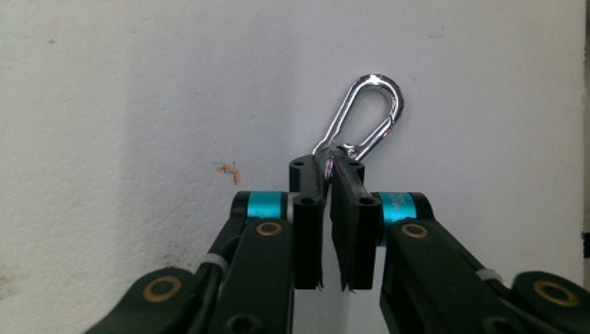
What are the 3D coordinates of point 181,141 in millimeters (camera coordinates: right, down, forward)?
(-47, -11, 126)

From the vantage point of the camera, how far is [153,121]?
0.413ft

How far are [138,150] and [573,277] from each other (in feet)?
0.626

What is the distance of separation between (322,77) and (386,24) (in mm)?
35

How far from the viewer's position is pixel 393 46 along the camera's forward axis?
12.7 centimetres

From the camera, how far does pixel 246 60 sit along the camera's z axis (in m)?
0.126

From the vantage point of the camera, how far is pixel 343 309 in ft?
0.414

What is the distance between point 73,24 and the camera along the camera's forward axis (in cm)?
12.6

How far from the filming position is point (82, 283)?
12.5cm

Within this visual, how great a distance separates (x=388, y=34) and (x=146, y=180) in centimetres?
11.9

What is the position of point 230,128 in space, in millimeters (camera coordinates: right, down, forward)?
(-27, -16, 126)

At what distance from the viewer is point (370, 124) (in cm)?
12.7

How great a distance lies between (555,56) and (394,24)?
0.229ft

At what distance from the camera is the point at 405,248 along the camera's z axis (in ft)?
0.213

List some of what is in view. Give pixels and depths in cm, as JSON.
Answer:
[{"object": "silver carabiner", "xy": [376, 78], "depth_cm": 12.4}]
